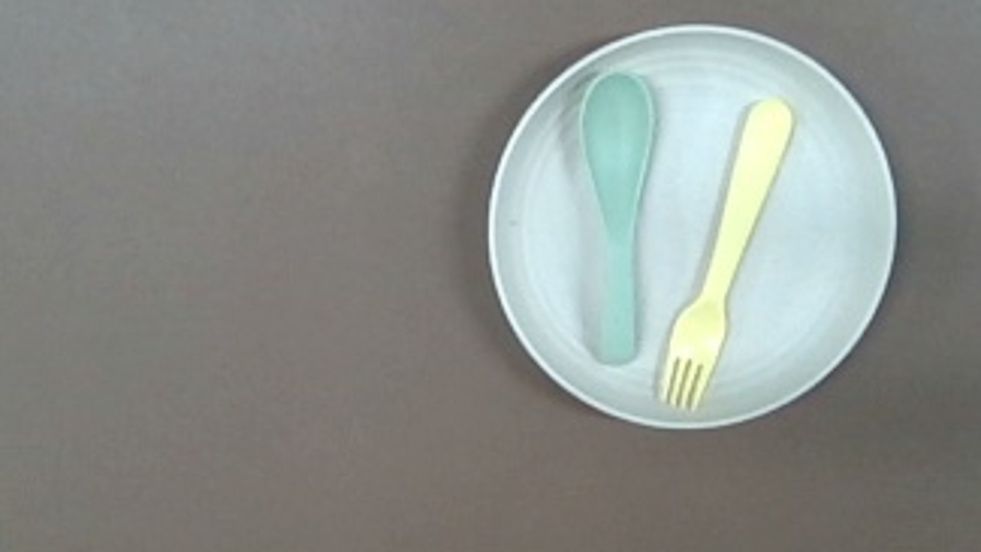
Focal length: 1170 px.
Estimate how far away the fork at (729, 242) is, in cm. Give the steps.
Physical size ≈ 16.2 cm
Edge pixels: (675, 404), (778, 98)
Size in the image = √((778 − 675)² + (404 − 98)²) = 323 px
Distance = focal length × physical size ÷ size in the image = 1170 × 16.2 ÷ 323 = 58.7 cm
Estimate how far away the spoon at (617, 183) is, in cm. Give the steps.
Physical size ≈ 14.6 cm
Edge pixels: (617, 73), (617, 363)
Size in the image = 363 − 73 = 290 px
Distance = focal length × physical size ÷ size in the image = 1170 × 14.6 ÷ 290 = 58.9 cm
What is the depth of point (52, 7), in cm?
58.3
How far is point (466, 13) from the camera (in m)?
0.581
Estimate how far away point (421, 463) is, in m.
0.620
